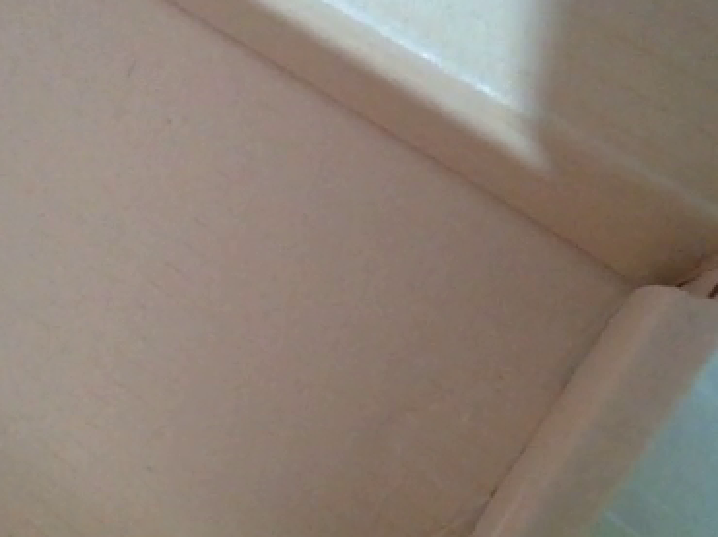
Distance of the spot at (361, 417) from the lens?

5 in.

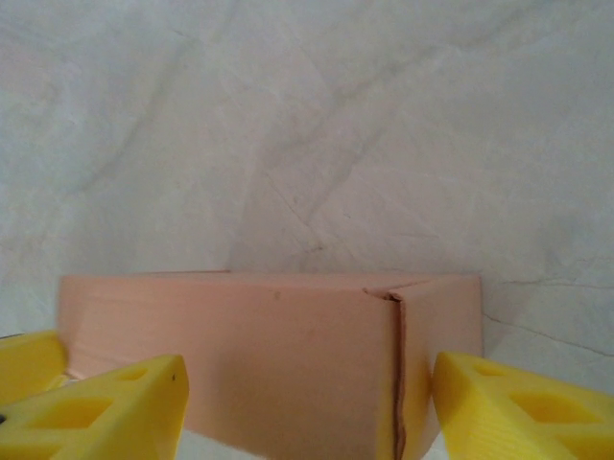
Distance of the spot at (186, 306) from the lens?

4 in.

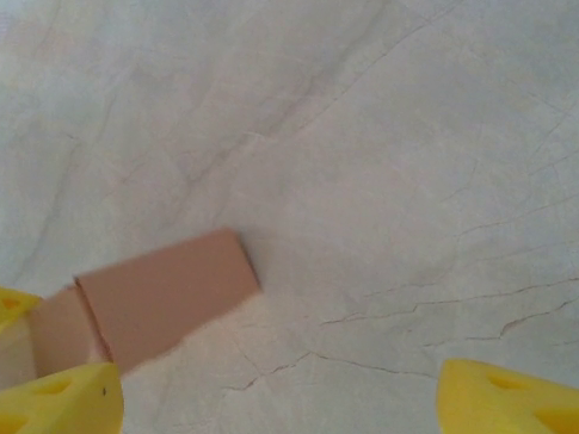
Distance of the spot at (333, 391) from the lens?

9 in.

